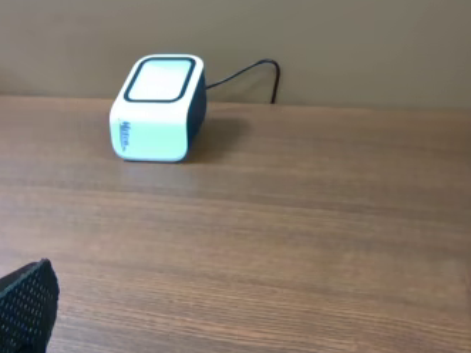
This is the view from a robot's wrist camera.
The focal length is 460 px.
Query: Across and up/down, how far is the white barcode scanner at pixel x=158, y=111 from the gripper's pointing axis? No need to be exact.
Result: Left by 5 inches; down by 5 inches
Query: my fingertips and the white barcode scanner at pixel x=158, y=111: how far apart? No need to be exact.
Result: Roughly 17 inches
